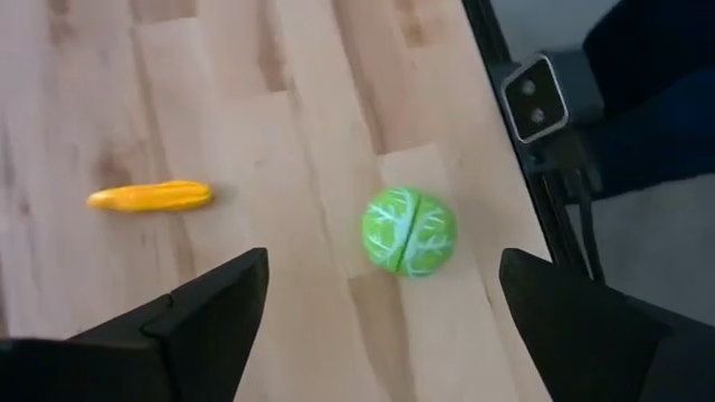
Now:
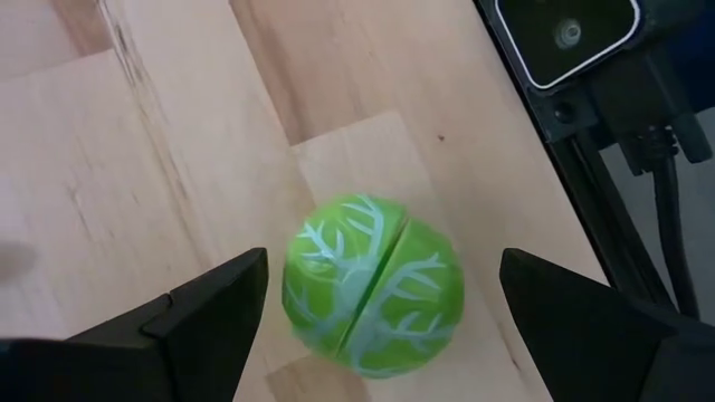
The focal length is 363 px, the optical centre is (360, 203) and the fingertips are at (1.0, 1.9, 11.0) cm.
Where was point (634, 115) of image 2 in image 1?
[570, 165]
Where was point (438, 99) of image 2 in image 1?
[461, 140]
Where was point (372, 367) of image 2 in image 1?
[417, 268]
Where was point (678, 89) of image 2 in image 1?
[590, 154]
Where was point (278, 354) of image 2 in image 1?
[354, 268]
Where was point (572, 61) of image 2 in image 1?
[537, 129]
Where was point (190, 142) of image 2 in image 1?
[321, 146]
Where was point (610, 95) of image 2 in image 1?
[559, 153]
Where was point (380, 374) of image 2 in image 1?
[422, 272]
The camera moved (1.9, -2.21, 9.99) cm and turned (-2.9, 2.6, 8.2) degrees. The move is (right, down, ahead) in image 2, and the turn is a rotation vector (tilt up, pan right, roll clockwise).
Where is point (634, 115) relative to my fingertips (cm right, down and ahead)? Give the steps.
In image 1: (570, 165)
Lens distortion: small
With the camera's turn undone = (570, 165) rotated by (2.9, -2.6, -8.2) degrees = (542, 119)
Parallax in x = 542 - 634 = -92 px
Pixels from centre = 542 - 360 = 182 px
Depth = (focal length * move right - pixels from centre * move ahead) / parallax = (363 * 1.9 - 182 * 9.99) / (-92) = (689.7 - 1818.18) / (-92) = -1128.48 / (-92) = 12.3 cm
Right of the camera = (x - centre x) * depth / focal length = (634 - 360) * 12.3 / 363 = 9.3 cm
Down from the camera = (y - centre y) * depth / focal length = (115 - 203) * 12.3 / 363 = -3.0 cm
From the fingertips = (right, down, depth) - fingertips = (9.3, -3.0, 12.3) - (1.0, 1.9, 11.0) = (8.3, -4.9, 1.3) cm
Between the fingers? no
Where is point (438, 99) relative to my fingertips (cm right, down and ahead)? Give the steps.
In image 1: (461, 140)
Lens distortion: small
With the camera's turn undone = (461, 140) rotated by (2.9, -2.6, -8.2) degrees = (433, 109)
Parallax in y = 109 - 99 = 10 px
Pixels from centre = 109 - 203 = -94 px
Depth = (focal length * move down - pixels from centre * move ahead) / parallax = (363 * (-2.21) - (-94) * 9.99) / 10 = (-802.23 - (-939.06)) / 10 = 136.83 / 10 = 13.7 cm
Right of the camera = (x - centre x) * depth / focal length = (438 - 360) * 13.7 / 363 = 2.9 cm
Down from the camera = (y - centre y) * depth / focal length = (99 - 203) * 13.7 / 363 = -3.9 cm
From the fingertips = (right, down, depth) - fingertips = (2.9, -3.9, 13.7) - (1.0, 1.9, 11.0) = (1.9, -5.8, 2.7) cm
Between the fingers? no
